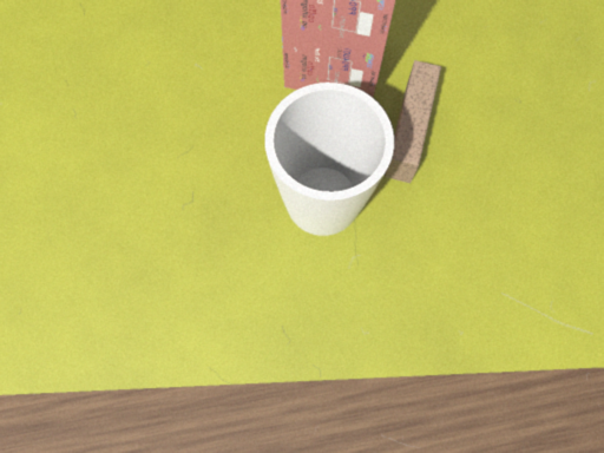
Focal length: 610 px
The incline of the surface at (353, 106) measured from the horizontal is 86°.
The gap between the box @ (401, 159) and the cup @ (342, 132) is 0.015 m.
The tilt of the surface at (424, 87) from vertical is 90°.
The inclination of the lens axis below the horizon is 72°.
